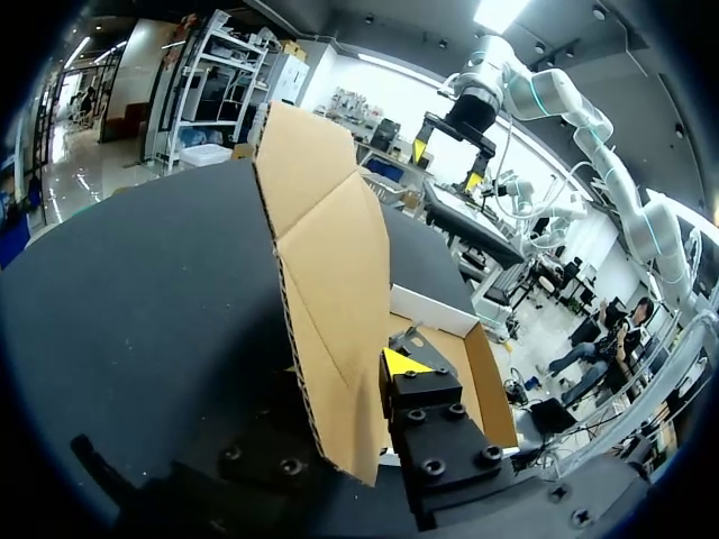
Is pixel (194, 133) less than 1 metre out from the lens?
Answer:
no
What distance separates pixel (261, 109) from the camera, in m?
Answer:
1.504 metres
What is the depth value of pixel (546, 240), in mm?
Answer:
1358 millimetres
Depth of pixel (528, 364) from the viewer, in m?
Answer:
1.690 metres
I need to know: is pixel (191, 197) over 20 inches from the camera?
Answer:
no
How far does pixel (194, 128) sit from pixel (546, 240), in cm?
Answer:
390.9 centimetres
